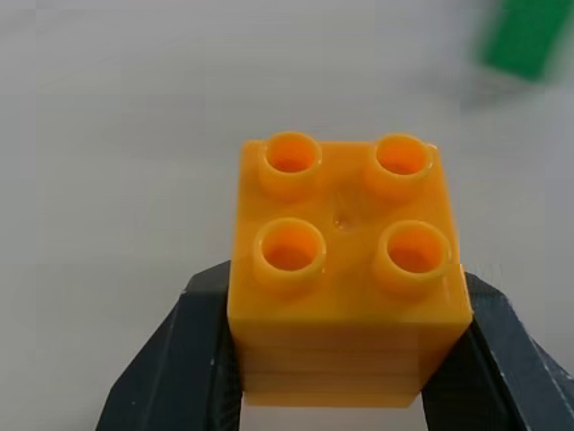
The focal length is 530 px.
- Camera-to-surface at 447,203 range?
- Approximately 7.8 cm.
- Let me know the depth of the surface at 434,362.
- Roughly 7.7 cm from the viewpoint.
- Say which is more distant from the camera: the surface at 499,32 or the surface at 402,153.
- Probably the surface at 499,32.
